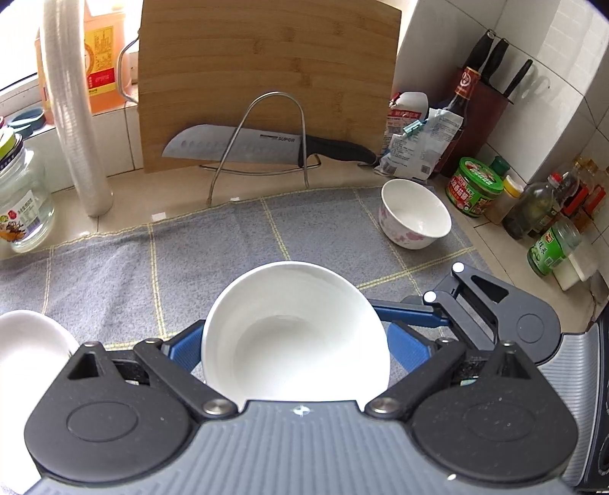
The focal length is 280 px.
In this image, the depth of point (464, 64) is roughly 42.9 cm.
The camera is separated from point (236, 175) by 40.3 cm.
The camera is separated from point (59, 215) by 29.4 cm.
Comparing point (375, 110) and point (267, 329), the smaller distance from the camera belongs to point (267, 329).
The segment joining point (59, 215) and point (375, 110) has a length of 49.8 cm.
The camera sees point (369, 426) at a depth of 5.5 cm.
